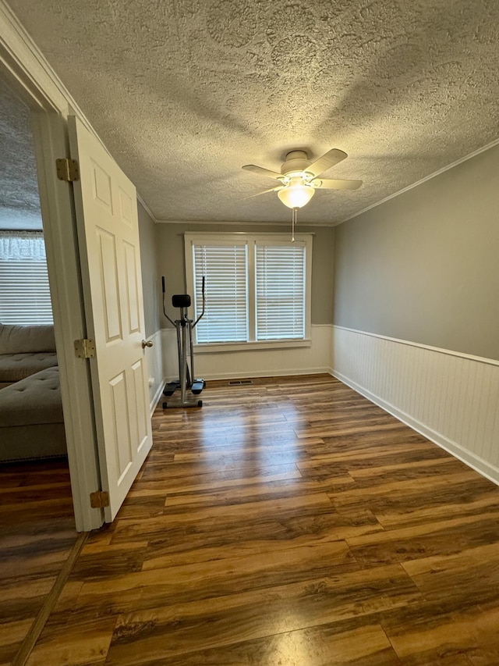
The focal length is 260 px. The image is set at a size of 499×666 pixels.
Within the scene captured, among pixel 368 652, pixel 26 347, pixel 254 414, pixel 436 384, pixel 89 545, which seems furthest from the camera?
pixel 26 347

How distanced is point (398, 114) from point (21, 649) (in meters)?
3.15

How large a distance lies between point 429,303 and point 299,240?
218 centimetres

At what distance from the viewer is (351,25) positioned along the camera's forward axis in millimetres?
1055

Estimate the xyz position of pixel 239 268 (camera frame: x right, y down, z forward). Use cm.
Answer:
(-15, -98, 402)

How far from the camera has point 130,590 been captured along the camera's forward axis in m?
1.22

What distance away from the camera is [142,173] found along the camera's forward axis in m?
2.34

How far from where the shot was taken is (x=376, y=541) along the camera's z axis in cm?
146

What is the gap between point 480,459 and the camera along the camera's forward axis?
2018mm

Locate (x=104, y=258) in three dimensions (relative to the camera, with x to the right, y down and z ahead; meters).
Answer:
(-0.83, -0.43, 1.51)

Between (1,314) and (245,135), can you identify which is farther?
(1,314)

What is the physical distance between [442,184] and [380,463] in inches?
96.2

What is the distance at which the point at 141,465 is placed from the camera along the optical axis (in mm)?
2086

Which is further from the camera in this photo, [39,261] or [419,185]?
[39,261]

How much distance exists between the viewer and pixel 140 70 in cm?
126

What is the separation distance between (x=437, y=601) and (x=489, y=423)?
53.3 inches

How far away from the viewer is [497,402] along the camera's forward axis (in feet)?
6.28

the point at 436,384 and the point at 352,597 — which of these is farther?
the point at 436,384

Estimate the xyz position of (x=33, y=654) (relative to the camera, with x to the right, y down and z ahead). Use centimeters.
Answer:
(-82, 121, 99)

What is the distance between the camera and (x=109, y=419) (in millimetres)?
1532

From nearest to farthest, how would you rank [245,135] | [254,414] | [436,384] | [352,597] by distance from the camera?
1. [352,597]
2. [245,135]
3. [436,384]
4. [254,414]

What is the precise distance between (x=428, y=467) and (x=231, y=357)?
2783 millimetres

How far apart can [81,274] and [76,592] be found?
1498 millimetres
